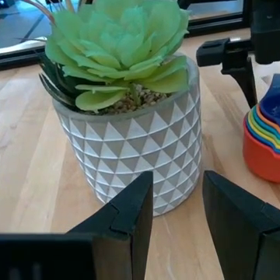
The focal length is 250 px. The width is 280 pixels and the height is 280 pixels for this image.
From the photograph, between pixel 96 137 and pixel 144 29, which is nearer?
pixel 144 29

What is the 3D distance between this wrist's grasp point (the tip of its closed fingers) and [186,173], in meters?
0.126

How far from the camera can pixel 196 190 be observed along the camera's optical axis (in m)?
0.267

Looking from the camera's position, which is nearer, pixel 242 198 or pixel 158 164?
pixel 242 198

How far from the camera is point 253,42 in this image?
0.674ft

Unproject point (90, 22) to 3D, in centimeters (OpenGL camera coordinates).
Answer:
(-3.2, 7.7, -16.7)

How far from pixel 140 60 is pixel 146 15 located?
1.35 inches

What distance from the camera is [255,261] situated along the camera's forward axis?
0.200ft

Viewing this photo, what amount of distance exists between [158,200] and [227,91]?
0.253m

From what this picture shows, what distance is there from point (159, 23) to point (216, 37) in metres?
0.489

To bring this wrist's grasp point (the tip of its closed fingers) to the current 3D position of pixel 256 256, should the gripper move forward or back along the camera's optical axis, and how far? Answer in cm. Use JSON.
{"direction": "back", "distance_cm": 4.8}

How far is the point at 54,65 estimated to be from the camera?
0.184m

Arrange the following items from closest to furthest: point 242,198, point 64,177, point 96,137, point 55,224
point 242,198, point 96,137, point 55,224, point 64,177

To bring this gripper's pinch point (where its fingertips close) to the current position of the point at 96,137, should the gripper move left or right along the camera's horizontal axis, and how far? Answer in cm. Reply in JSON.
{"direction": "left", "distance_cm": 4.9}

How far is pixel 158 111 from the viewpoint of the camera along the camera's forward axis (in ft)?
0.581

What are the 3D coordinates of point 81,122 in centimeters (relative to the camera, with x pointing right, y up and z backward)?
(-4.2, 1.3, -18.6)

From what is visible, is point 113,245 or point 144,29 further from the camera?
point 144,29

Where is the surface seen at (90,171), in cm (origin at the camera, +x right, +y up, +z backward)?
(-4.3, -2.8, -22.6)

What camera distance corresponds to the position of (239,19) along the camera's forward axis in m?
0.605

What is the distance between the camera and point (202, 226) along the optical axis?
23.4 cm

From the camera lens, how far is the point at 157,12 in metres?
0.166

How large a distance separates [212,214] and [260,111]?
0.581 ft

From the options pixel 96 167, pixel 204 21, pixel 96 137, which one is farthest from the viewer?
pixel 204 21

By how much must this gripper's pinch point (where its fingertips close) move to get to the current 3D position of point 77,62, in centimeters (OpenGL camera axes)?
(-5.4, 6.5, -4.1)

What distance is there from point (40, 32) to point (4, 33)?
66.8cm

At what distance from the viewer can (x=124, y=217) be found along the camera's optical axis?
0.067 meters

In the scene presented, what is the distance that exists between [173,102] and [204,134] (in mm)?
167
